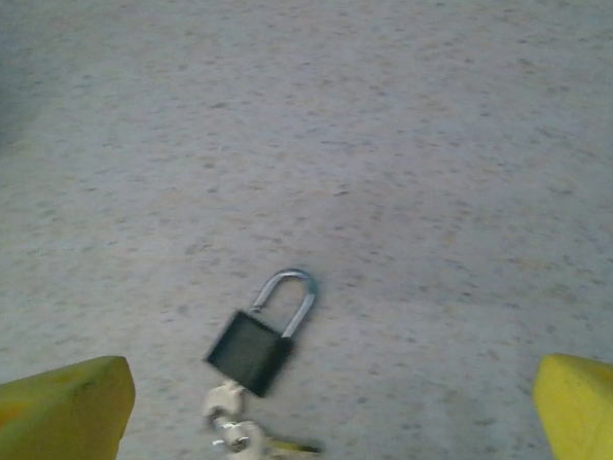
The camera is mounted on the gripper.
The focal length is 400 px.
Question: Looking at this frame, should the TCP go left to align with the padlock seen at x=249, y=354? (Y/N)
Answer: Y

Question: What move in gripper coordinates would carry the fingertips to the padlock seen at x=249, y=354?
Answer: 35 mm to the left / 57 mm down / 66 mm forward

